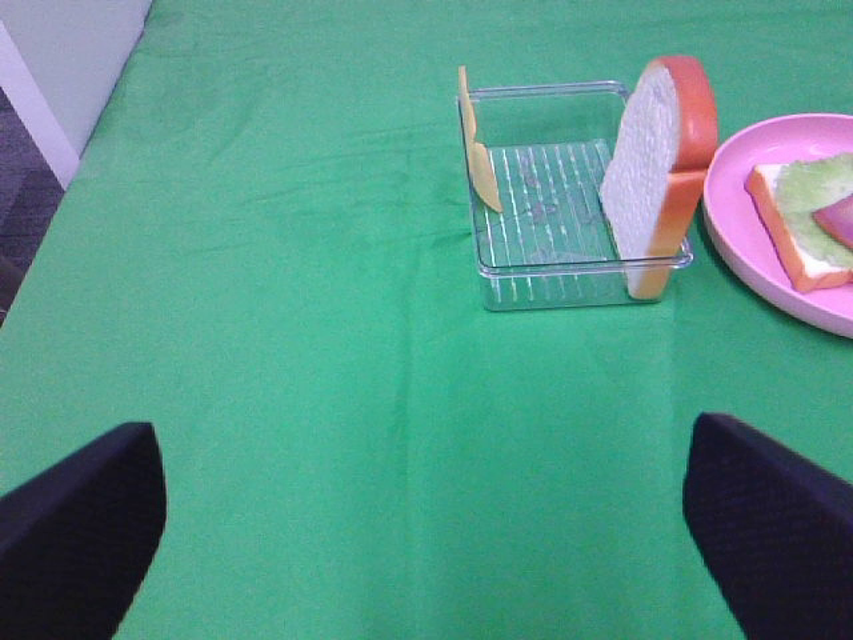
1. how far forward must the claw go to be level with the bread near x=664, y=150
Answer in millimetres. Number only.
274
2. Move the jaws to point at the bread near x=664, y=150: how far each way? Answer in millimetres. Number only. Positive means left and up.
-140, 14
